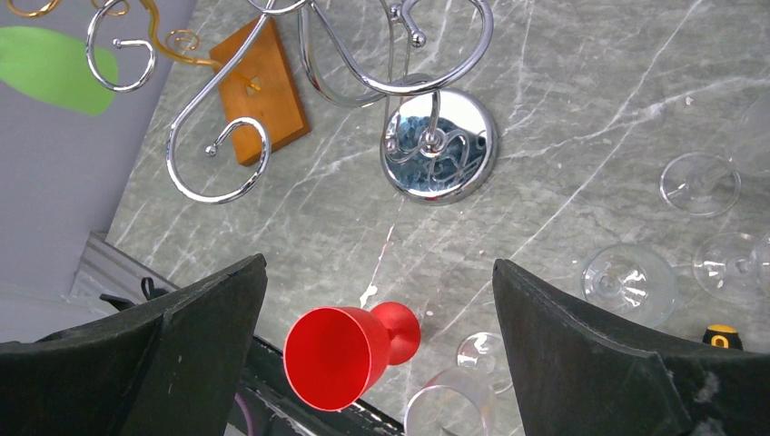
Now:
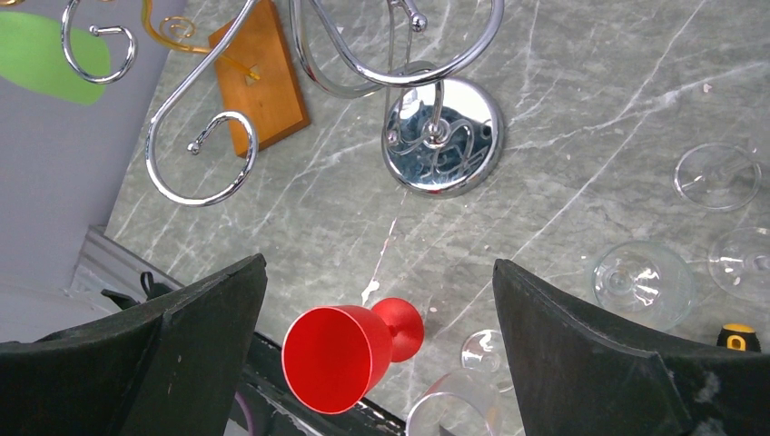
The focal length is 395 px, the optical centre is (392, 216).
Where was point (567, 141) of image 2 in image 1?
[558, 150]
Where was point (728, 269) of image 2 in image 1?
[712, 272]
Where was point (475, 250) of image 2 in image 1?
[470, 255]
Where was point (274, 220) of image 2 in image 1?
[275, 226]
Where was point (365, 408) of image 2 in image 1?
[363, 410]
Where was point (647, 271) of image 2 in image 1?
[635, 273]
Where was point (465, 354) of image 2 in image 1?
[460, 357]
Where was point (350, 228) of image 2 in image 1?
[349, 234]
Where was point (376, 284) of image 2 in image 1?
[374, 289]
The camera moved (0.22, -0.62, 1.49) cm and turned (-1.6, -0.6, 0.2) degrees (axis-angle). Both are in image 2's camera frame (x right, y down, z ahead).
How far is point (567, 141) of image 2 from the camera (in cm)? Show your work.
In image 1: (558, 150)
Lens distortion: small
Corrected for the turn = (558, 150) rotated by (1.6, 0.6, -0.2) degrees = (564, 138)
Parallax in x = 564 - 567 = -3 px, too small to triangulate
Depth ≈ 42.6 cm
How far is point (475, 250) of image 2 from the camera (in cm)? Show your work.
In image 1: (470, 255)
Lens distortion: small
Corrected for the turn = (470, 255) rotated by (1.6, 0.6, -0.2) degrees = (474, 244)
Parallax in y = 244 - 250 = -6 px, too small to triangulate
Depth ≈ 44.9 cm
